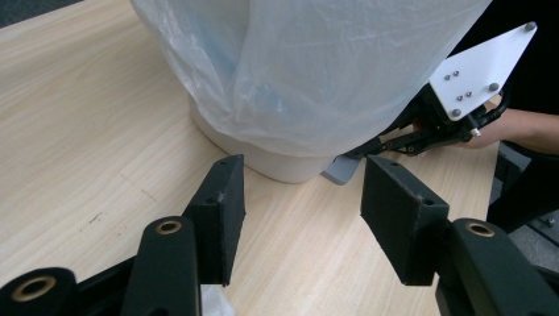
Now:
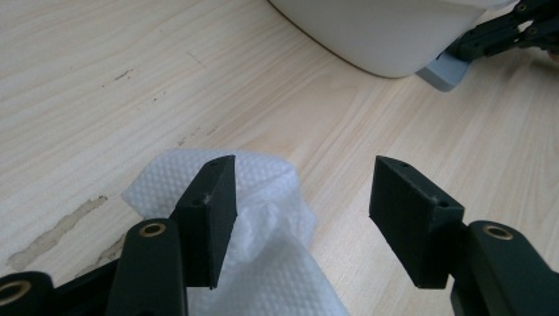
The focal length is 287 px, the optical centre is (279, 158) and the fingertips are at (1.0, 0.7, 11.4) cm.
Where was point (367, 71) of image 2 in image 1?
[278, 181]
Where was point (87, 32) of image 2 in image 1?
[67, 187]
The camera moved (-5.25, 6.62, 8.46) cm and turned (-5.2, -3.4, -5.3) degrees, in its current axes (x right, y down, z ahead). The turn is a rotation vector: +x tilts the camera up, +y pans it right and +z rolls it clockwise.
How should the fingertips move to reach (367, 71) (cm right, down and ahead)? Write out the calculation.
Match in image 1: (278, 181)
Lens distortion: small
Corrected for the turn = (278, 181) rotated by (5.2, 3.4, 5.3) degrees = (294, 156)
Shift in y = 156 - 71 = 85 px
Pixels from centre = 156 - 158 = -2 px
Depth = (focal length * move down - pixels from centre * move ahead) / shift = (287 * 6.62 - (-2) * 8.46) / 85 = (1899.94 - (-16.92)) / 85 = 1916.86 / 85 = 22.6 cm
Right of the camera = (x - centre x) * depth / focal length = (367 - 279) * 22.6 / 287 = 6.9 cm
Down from the camera = (y - centre y) * depth / focal length = (71 - 158) * 22.6 / 287 = -6.9 cm
From the fingertips = (right, down, depth) - fingertips = (6.9, -6.9, 22.6) - (1.0, 0.7, 11.4) = (5.9, -7.6, 11.2) cm
Between the fingers? no
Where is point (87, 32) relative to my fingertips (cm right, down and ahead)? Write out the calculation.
Match in image 1: (67, 187)
Lens distortion: small
Corrected for the turn = (67, 187) rotated by (5.2, 3.4, 5.3) degrees = (92, 142)
Shift in y = 142 - 32 = 110 px
Pixels from centre = 142 - 158 = -16 px
Depth = (focal length * move down - pixels from centre * move ahead) / shift = (287 * 6.62 - (-16) * 8.46) / 110 = (1899.94 - (-135.36)) / 110 = 2035.3 / 110 = 18.5 cm
Right of the camera = (x - centre x) * depth / focal length = (87 - 279) * 18.5 / 287 = -12.4 cm
Down from the camera = (y - centre y) * depth / focal length = (32 - 158) * 18.5 / 287 = -8.1 cm
From the fingertips = (right, down, depth) - fingertips = (-12.4, -8.1, 18.5) - (1.0, 0.7, 11.4) = (-13.4, -8.8, 7.1) cm
Between the fingers? no
